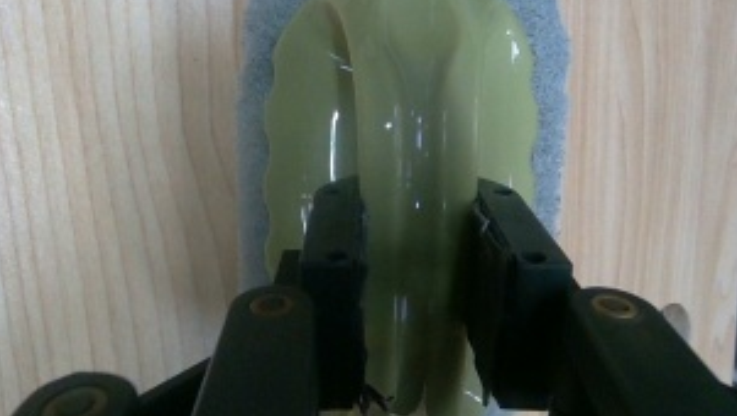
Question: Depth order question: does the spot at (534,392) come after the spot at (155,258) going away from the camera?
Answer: No.

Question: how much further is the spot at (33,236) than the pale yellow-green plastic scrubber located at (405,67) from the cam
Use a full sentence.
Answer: The spot at (33,236) is farther from the camera than the pale yellow-green plastic scrubber located at (405,67) by 5.9 cm.

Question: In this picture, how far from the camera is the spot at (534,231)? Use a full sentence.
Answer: Measured from the camera, the spot at (534,231) is 8.4 cm away.

